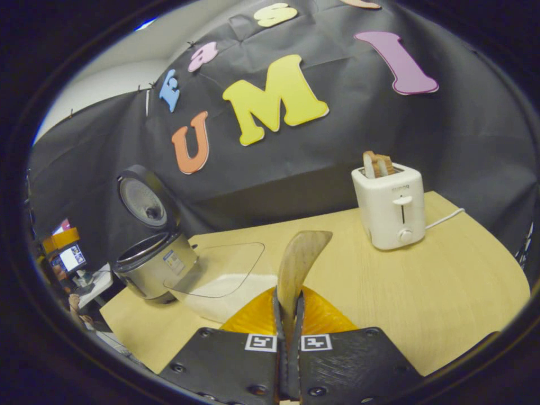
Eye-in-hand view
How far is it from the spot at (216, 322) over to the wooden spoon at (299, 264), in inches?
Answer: 10.7 in
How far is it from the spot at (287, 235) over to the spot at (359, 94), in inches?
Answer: 19.8 in
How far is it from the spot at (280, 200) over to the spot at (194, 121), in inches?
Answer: 20.7 in
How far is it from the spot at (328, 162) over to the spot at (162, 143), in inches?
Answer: 29.8 in
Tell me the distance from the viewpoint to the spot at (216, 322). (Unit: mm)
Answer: 252 mm
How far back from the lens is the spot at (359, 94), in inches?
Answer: 14.7 in
